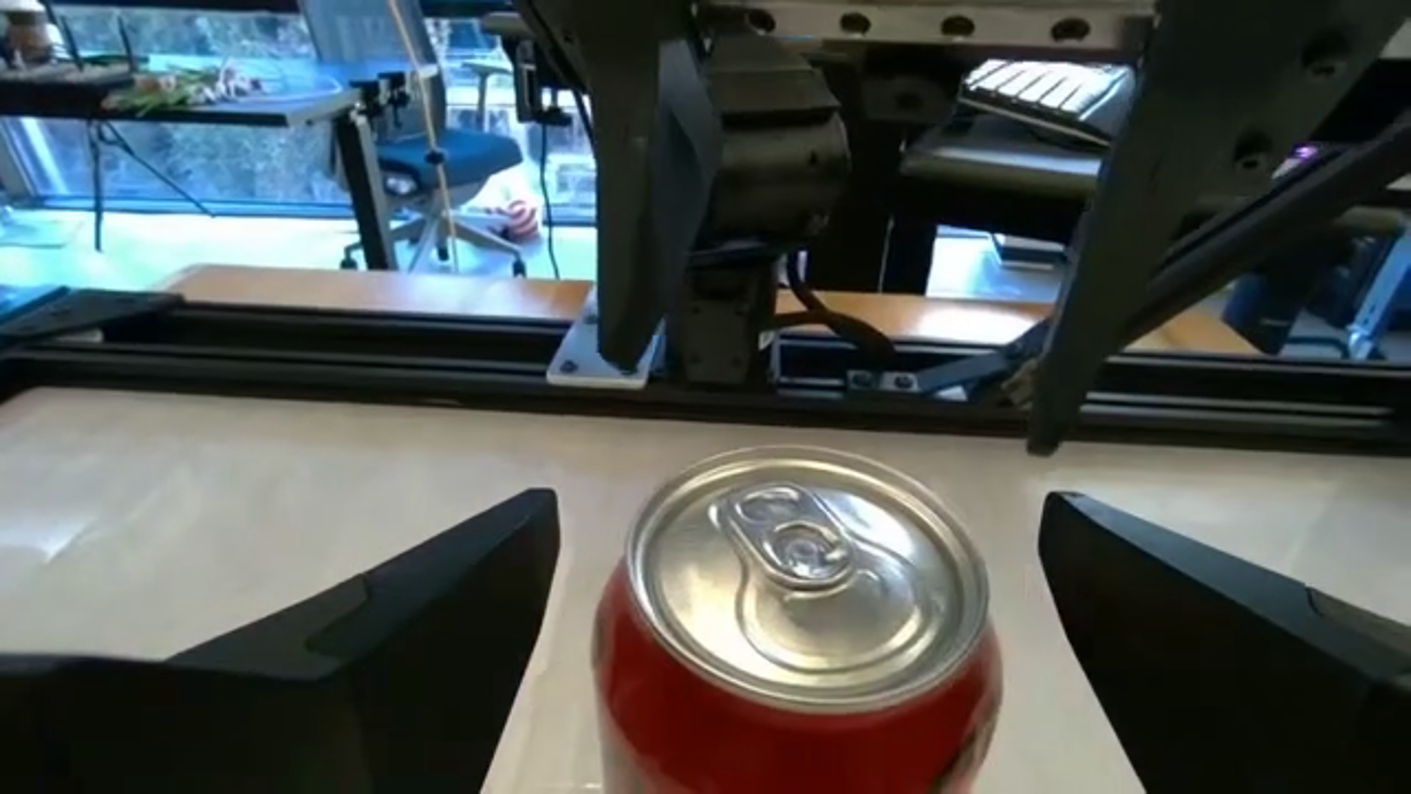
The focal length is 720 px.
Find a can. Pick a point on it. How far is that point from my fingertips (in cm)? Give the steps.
Where the fingertips would meet: pixel (778, 528), depth ≈ 11.0 cm
Can: pixel (796, 649), depth ≈ 9.2 cm
Ahead = object depth - fingertip depth = 9.2 - 11.0 = -1.8 cm
Right of the fingertips ≈ 0.1 cm
Down from the fingertips ≈ 1.3 cm
Distance = √(ahead² + right² + down²) = √((-1.8)² + 0.1² + 1.3²) = 2.2 cm
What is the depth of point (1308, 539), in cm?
29.4
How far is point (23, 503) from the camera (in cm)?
28.9
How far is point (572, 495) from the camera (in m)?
0.30
